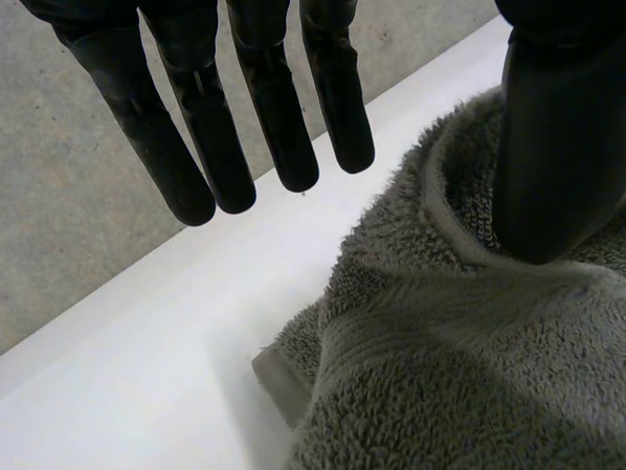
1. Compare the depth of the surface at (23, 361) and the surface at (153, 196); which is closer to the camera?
The surface at (23, 361).
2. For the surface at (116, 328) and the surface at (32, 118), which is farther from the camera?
The surface at (32, 118).
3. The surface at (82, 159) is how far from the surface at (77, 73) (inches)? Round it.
4 inches.
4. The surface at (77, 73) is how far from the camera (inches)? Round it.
20 inches.
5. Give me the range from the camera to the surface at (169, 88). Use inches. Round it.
22 inches.
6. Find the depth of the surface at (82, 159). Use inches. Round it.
21 inches.
